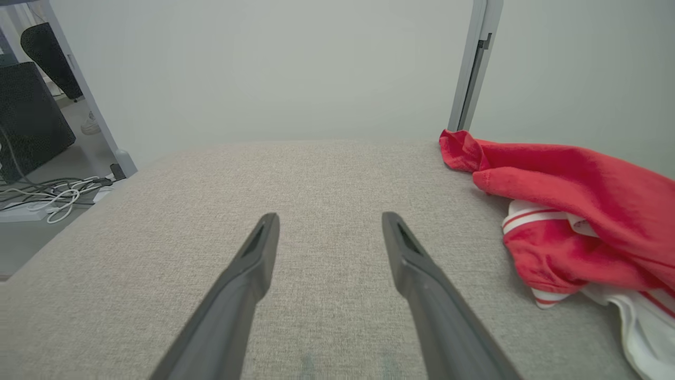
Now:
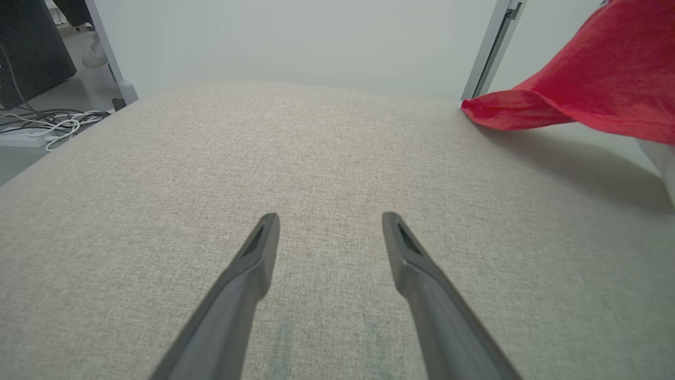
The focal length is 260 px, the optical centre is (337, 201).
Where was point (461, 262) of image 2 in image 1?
hidden
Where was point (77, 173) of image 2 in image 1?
[65, 278]
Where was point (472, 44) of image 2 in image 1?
[450, 77]
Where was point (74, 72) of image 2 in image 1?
[73, 140]
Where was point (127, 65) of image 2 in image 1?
[122, 135]
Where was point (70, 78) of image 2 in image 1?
[70, 147]
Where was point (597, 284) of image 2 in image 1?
[616, 351]
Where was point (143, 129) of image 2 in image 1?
[131, 217]
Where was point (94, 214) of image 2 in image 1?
[81, 328]
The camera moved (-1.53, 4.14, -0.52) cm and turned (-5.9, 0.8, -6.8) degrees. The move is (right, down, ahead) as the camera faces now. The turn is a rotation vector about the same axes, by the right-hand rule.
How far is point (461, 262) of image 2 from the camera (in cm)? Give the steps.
Same point in image 1: hidden, so can't triangulate
Estimated depth ≈ 17.4 cm
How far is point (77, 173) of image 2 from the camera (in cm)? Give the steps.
Same point in image 1: (65, 278)
Lens distortion: too large to triangulate
Estimated depth ≈ 22.2 cm
